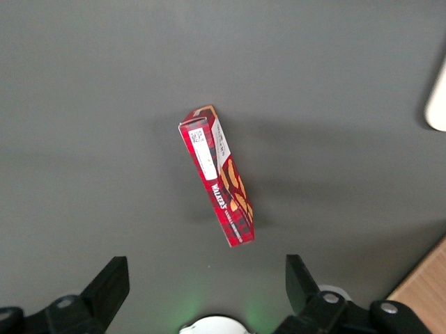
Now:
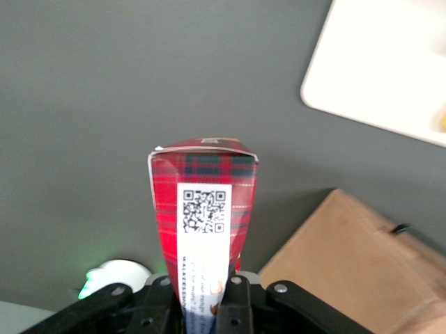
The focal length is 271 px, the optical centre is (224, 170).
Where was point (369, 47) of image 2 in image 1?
out of view
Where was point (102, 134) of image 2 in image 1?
[187, 191]
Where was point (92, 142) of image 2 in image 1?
[176, 201]
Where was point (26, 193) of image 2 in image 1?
[108, 260]
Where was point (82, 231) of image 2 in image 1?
[170, 290]
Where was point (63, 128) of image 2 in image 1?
[143, 190]
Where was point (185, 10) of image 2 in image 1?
[279, 42]
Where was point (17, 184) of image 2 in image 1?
[98, 252]
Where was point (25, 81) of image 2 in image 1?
[100, 146]
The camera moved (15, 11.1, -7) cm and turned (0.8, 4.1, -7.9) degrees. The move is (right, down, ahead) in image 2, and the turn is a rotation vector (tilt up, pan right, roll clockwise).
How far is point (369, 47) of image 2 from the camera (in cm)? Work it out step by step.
Same point in image 1: out of view, so can't triangulate
Depth by eye: about 49.0 cm
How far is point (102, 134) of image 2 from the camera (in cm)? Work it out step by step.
Same point in image 1: (187, 191)
Lens distortion: small
With the camera's turn undone = (187, 191) rotated by (-0.8, -4.1, 7.9) degrees = (164, 188)
Disparity in x = 164 - 102 = 62 px
Pixels from centre = 164 - 224 = -60 px
Depth = (focal length * move right - pixels from centre * move ahead) / disparity = (271 * 15 - (-60) * (-7)) / 62 = (4065 - 420) / 62 = 3645 / 62 = 58.8 cm
